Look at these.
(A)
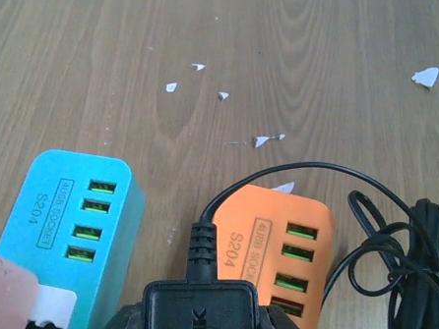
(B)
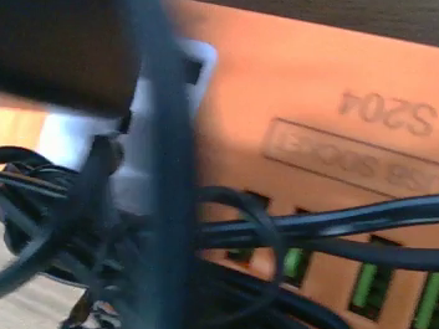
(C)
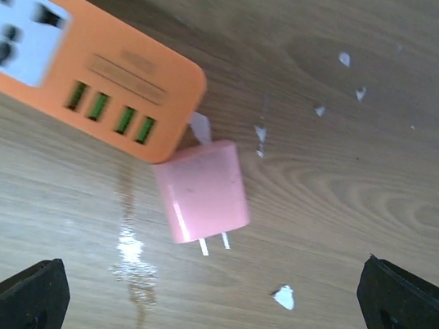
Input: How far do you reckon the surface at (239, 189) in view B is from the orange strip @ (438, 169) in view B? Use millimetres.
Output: Close to 31 mm.
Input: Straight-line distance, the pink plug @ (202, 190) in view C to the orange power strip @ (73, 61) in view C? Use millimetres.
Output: About 79 mm.
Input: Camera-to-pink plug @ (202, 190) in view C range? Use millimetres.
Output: Its depth is about 153 mm.
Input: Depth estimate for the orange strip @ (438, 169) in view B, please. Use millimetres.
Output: Maybe 69 mm.
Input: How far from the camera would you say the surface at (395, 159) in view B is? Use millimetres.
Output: Depth: 72 mm.
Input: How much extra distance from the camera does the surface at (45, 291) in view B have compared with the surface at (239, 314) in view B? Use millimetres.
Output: Close to 71 mm.
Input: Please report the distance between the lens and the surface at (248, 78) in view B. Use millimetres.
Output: It's roughly 83 mm from the lens.
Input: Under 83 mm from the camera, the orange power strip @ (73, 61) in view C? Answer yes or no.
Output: no
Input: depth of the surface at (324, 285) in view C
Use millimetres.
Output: 208 mm or so.
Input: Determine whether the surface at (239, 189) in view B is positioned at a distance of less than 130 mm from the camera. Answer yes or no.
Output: yes
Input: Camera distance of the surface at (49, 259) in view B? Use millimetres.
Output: I'd say 69 mm.
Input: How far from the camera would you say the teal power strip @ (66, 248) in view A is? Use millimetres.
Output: About 154 mm from the camera.
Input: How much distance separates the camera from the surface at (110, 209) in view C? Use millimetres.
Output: It's 174 mm away.
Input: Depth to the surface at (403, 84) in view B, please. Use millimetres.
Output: 73 mm from the camera.
